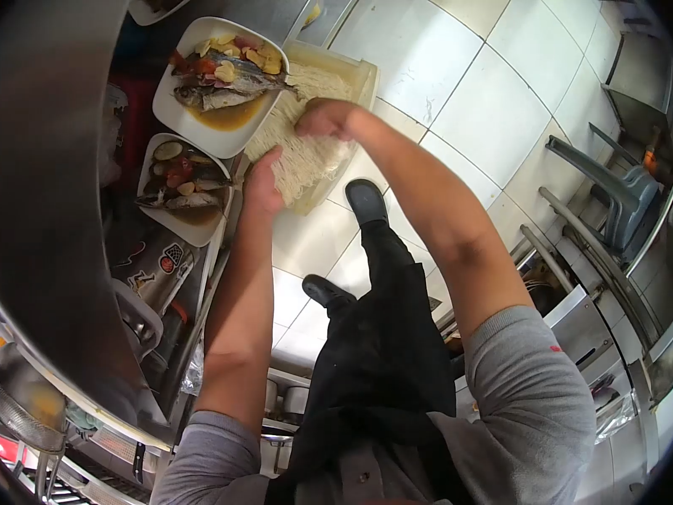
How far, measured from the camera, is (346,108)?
1.032 feet

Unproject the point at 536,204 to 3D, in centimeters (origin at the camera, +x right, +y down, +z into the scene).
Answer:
(90.1, -21.1, 89.2)

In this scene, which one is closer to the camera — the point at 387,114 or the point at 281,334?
the point at 387,114

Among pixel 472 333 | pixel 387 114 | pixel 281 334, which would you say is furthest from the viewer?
pixel 281 334

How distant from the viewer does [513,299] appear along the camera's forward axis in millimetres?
188

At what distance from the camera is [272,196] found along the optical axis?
424 millimetres

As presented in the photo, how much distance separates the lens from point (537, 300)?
0.956m

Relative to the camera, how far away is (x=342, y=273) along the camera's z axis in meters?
1.126

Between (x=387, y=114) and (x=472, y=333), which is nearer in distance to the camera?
(x=472, y=333)

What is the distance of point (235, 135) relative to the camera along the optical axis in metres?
0.260

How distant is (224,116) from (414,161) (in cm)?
23.3

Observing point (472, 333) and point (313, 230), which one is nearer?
point (472, 333)

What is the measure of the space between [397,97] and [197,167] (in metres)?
0.660

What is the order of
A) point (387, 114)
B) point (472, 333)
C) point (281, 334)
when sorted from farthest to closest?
point (281, 334)
point (387, 114)
point (472, 333)

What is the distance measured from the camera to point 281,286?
1.224 meters

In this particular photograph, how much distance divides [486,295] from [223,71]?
33.4 centimetres

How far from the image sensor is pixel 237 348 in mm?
284

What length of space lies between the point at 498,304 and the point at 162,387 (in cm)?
66.4

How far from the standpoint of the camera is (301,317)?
1303 mm

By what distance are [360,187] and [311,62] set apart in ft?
1.555

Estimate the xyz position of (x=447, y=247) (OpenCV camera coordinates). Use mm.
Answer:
(123, -5, 268)

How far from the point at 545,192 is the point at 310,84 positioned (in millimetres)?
1025

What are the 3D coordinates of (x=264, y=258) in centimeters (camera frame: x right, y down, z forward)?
(-10.7, 0.9, 37.5)
